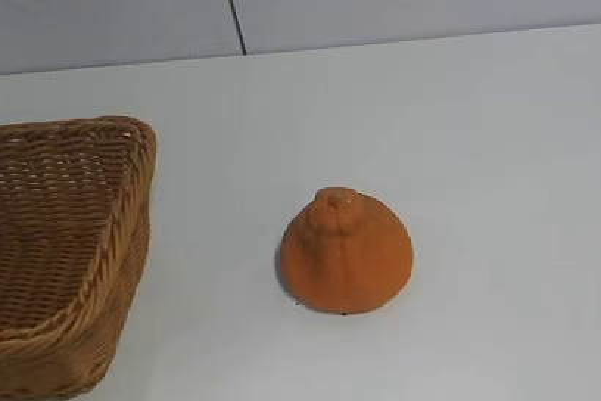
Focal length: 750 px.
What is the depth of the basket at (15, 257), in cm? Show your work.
Physical size ~ 19.3 cm
Edges: (18, 124), (18, 400)
Size in the image = 400 - 124 = 276 px
Distance from the camera = focal length * physical size / size in the image = 750 * 19.3 / 276 = 52.4 cm
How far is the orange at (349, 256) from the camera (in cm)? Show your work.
Physical size ~ 9.3 cm
Edges: (286, 230), (407, 280)
Size in the image = sqrt((407 - 286)**2 + (280 - 230)**2) = 131 px
Distance from the camera = focal length * physical size / size in the image = 750 * 9.3 / 131 = 53.2 cm
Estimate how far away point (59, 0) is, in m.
0.718
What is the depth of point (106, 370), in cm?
49.0
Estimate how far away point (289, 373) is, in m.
0.488
